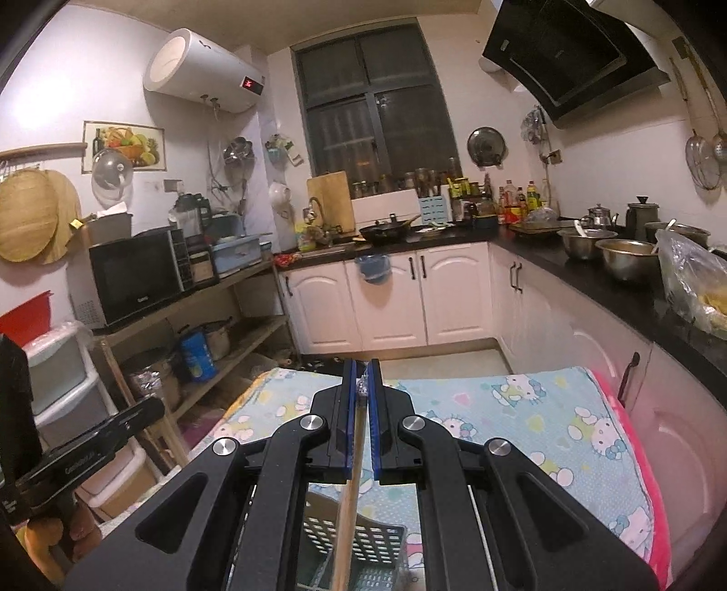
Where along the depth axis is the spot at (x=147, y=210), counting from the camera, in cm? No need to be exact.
Approximately 109cm.
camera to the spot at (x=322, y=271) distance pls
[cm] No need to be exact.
Approximately 162cm.
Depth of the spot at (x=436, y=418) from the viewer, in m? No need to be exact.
Approximately 0.44m.
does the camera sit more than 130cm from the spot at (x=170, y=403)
No.
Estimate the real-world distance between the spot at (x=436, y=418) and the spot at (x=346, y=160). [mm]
Approximately 2115mm.
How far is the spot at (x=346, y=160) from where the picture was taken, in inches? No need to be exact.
Approximately 81in.
